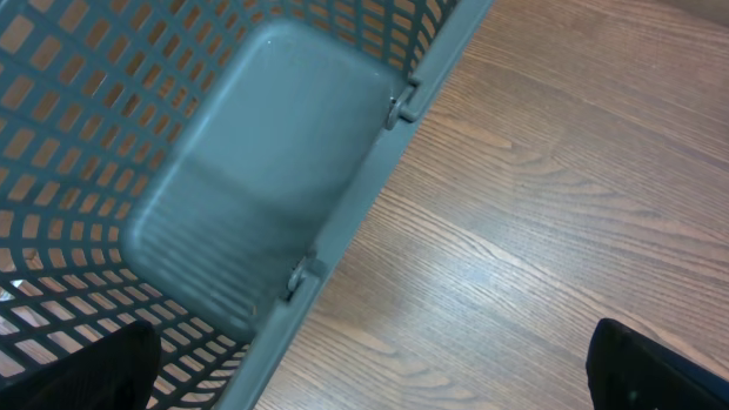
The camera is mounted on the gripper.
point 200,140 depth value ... 47 cm
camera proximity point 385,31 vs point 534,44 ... point 385,31
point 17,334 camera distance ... 27 cm
